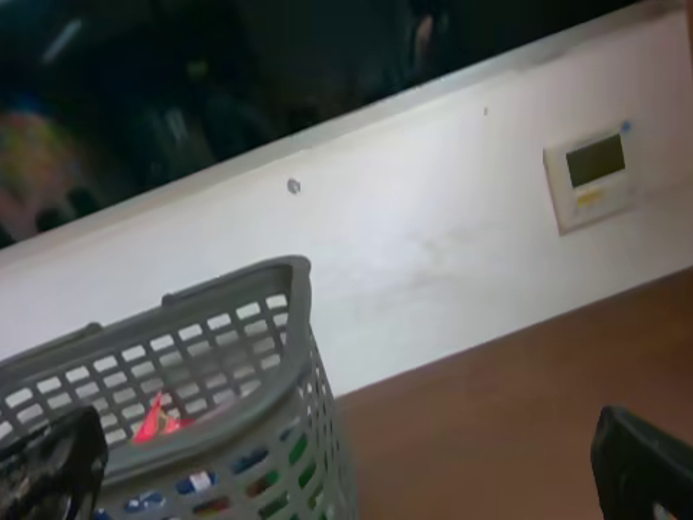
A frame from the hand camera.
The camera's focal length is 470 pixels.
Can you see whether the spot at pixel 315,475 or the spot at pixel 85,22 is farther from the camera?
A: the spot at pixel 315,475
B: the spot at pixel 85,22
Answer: B: the spot at pixel 85,22
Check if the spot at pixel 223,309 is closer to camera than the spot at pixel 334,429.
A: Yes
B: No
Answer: B: No
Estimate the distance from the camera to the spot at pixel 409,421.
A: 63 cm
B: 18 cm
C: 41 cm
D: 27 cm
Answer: A: 63 cm
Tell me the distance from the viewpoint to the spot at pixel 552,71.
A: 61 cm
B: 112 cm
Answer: A: 61 cm
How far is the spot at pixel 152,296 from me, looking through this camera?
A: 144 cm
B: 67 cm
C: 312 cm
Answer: B: 67 cm
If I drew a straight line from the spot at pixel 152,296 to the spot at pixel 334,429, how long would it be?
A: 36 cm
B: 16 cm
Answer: A: 36 cm
